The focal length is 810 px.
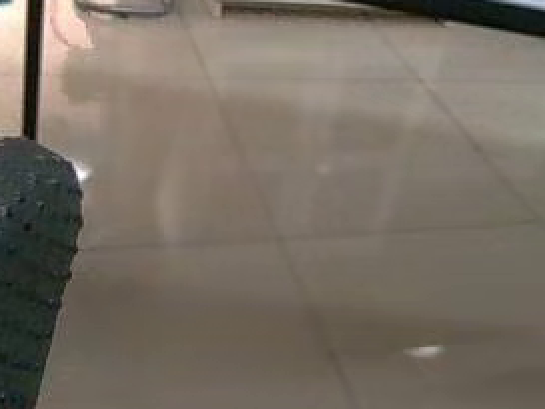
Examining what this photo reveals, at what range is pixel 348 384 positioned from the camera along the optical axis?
1059mm

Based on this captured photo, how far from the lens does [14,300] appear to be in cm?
8.2

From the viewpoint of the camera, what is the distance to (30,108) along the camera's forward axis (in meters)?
1.302

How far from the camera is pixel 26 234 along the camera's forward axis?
0.273 feet

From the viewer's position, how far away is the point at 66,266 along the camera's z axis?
9.8cm

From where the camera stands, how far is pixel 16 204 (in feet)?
0.264

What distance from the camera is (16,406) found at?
0.276ft
